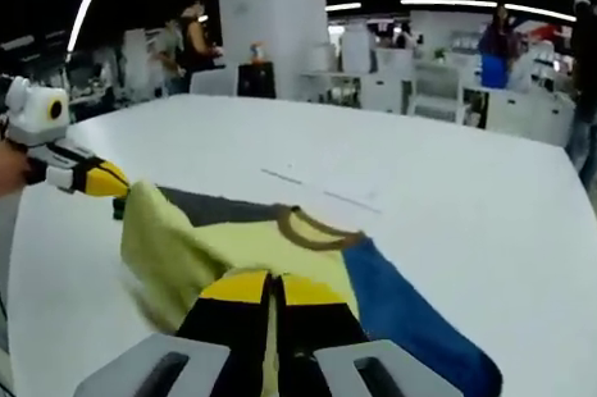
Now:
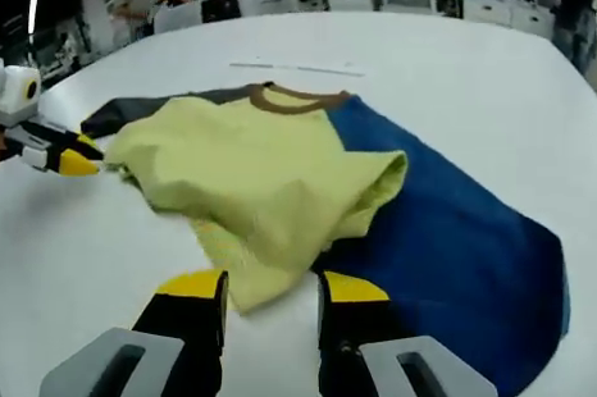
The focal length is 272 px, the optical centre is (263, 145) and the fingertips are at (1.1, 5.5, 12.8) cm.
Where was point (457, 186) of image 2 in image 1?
[431, 325]
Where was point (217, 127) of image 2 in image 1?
[245, 249]
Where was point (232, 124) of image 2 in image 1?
[258, 249]
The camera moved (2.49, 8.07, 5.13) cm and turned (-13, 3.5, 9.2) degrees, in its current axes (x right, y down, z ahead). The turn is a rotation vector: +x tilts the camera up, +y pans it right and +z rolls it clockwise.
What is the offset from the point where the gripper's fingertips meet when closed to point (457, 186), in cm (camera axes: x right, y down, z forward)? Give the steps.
Same point in image 1: (431, 325)
Lens distortion: too large to triangulate
Depth by eye ~ 16.2 cm
Right of the camera ~ 14.4 cm
Down from the camera ~ 3.0 cm
From the fingertips = (right, down, depth) - fingertips = (14.4, 3.0, 16.2) - (1.1, 5.5, 12.8) = (13.3, -2.5, 3.4) cm
Between the fingers? no
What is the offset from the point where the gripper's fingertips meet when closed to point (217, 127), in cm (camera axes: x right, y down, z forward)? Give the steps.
Same point in image 1: (245, 249)
Lens distortion: too large to triangulate
Depth by eye ~ 28.2 cm
Right of the camera = (x - centre x) * depth / focal length = (217 - 263) * 28.2 / 272 = -4.8 cm
Down from the camera = (y - centre y) * depth / focal length = (127 - 145) * 28.2 / 272 = -1.9 cm
From the fingertips = (right, down, depth) - fingertips = (-4.8, -1.9, 28.2) - (1.1, 5.5, 12.8) = (-5.9, -7.4, 15.4) cm
Between the fingers? no
